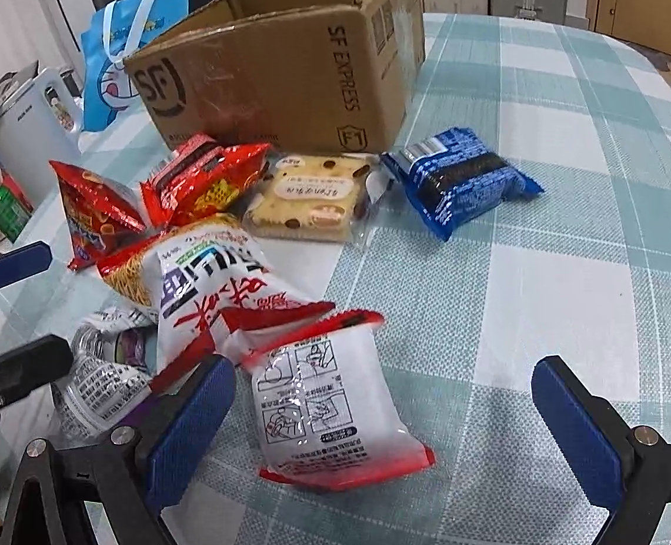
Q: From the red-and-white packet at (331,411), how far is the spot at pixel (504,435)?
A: 77 millimeters.
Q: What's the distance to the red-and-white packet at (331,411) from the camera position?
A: 133 millimeters.
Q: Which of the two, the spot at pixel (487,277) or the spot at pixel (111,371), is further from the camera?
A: The spot at pixel (487,277).
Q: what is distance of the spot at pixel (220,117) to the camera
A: 262 millimeters.
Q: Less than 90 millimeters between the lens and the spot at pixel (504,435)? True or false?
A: False.
